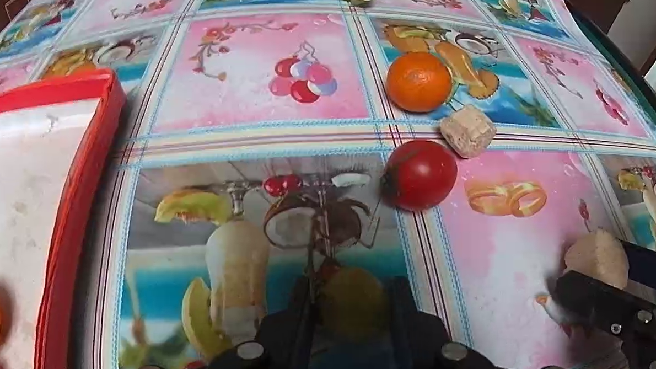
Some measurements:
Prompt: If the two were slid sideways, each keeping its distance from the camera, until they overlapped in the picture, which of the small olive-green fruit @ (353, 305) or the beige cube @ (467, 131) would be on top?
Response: the small olive-green fruit

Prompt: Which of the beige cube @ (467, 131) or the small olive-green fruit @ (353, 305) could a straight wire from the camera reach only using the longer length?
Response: the beige cube

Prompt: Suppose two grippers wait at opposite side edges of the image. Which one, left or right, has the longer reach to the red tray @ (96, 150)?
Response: right

